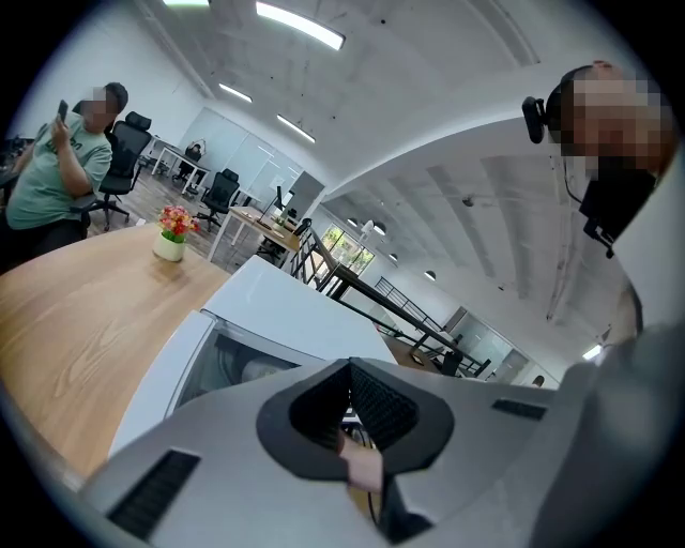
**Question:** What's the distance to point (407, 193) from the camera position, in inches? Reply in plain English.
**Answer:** Looking through the camera, point (407, 193) is about 149.5 in away.

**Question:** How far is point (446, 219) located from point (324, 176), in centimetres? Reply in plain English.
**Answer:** The estimated distance from point (324, 176) to point (446, 219) is 365.6 cm.

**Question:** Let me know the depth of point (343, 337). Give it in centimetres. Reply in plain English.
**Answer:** Point (343, 337) is at a depth of 33.8 cm.

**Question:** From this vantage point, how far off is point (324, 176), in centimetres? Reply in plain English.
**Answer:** The camera sees point (324, 176) at a depth of 443.0 cm.

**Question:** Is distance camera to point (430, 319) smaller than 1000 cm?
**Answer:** yes

